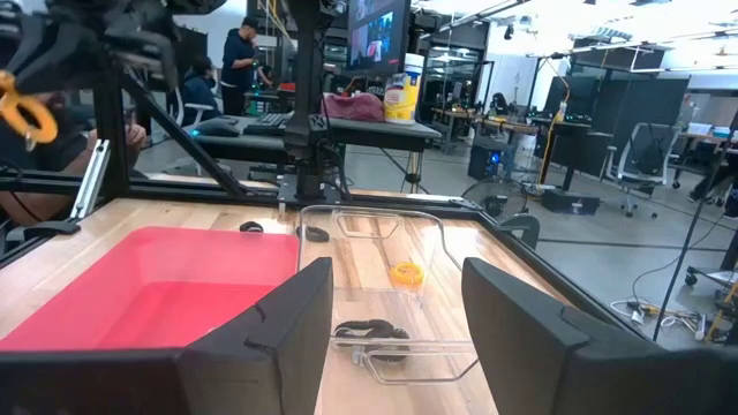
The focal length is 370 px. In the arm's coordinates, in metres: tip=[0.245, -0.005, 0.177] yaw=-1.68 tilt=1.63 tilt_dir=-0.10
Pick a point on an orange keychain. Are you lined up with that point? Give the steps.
Orange keychain: pixel (39, 134)
Spot straight below the gripper: below the picture
Error right in the picture ~ -0.306 m
Error up in the picture ~ 0.242 m
Picture right, in the arm's axes = (cos(yaw), sin(yaw)) = (cos(-1.68), sin(-1.68)) = (-0.109, -0.994)
Picture up, in the arm's axes = (-sin(yaw), cos(yaw)) = (0.994, -0.109)
Move = error right * picture right + error up * picture up = -0.306 * (-0.109, -0.994) + 0.242 * (0.994, -0.109) = (0.274, 0.278) m
Goal = tip + move = (0.245, -0.005) + (0.274, 0.278) = (0.519, 0.273) m
Length of the move = sqrt(0.274**2 + 0.278**2) = 0.390 m
Lined up (within 0.02 m)? 0.390 >= 0.02, so no
